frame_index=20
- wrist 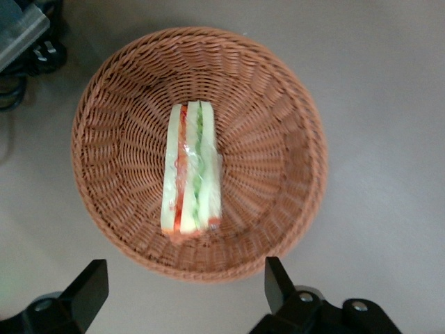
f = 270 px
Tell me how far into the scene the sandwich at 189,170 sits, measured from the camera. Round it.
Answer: 10 in
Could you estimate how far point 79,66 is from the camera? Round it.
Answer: 14 in
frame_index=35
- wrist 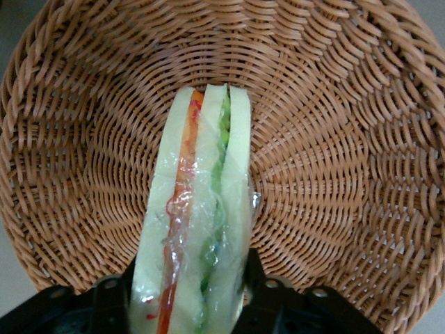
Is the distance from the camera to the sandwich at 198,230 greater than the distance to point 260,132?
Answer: no
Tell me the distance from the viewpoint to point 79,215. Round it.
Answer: 9 in
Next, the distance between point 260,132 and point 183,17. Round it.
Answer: 4 in
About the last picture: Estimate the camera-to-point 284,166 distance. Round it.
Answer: 8 in
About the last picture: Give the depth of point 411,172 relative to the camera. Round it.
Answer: 6 in
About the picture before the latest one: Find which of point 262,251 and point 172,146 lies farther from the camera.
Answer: point 262,251
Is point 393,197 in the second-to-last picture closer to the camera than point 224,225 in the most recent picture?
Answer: no
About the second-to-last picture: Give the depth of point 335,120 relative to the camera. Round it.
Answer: 13 in
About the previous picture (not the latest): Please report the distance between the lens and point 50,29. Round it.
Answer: 13 in
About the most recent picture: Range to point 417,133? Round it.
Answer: 6 in
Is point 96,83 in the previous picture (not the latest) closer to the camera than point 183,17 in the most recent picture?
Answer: no
